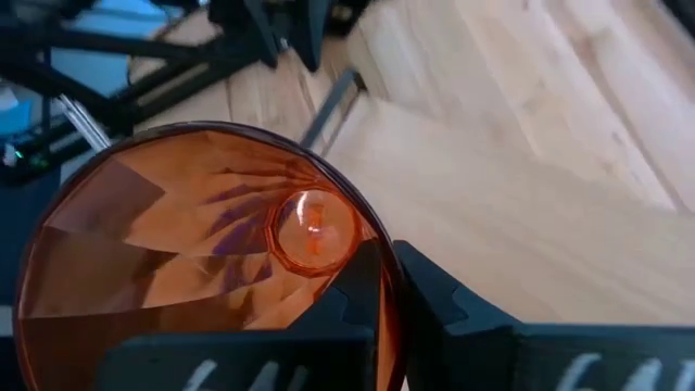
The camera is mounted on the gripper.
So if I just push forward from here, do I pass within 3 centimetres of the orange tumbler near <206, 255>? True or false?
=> false
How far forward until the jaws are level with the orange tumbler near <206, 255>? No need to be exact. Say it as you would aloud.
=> two centimetres
